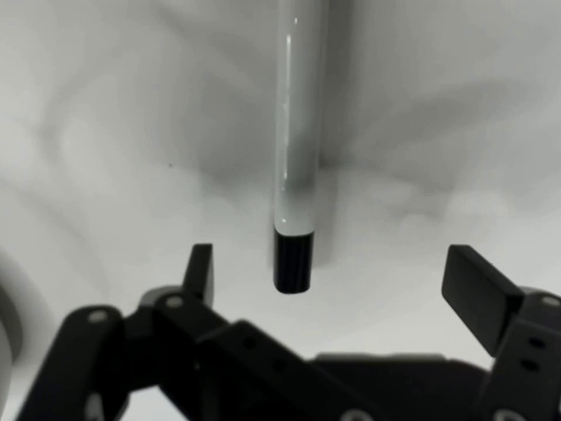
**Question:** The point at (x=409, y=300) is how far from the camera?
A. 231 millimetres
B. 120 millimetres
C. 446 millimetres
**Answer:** A

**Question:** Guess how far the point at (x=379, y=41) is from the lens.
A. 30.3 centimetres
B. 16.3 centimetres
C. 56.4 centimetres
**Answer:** B

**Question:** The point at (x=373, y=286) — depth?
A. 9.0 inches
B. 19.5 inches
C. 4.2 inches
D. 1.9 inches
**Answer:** A

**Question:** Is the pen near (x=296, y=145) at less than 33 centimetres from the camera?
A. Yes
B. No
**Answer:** A

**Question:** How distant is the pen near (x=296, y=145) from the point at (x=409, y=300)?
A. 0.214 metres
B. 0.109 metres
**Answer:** B

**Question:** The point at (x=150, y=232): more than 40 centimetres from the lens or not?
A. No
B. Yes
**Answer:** A

